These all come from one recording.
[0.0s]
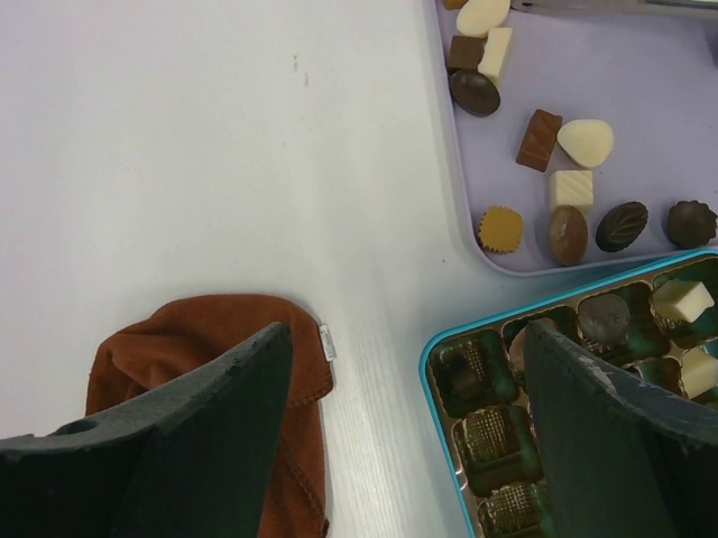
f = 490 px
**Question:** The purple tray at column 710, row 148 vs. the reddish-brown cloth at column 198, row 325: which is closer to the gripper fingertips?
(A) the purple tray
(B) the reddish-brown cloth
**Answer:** B

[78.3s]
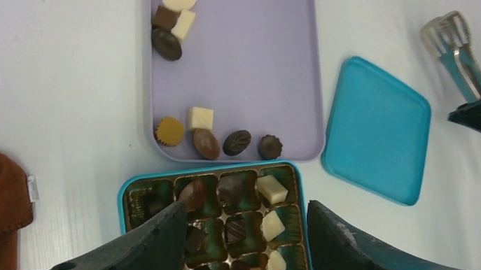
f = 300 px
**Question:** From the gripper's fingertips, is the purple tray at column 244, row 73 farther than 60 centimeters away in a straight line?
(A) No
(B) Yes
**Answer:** A

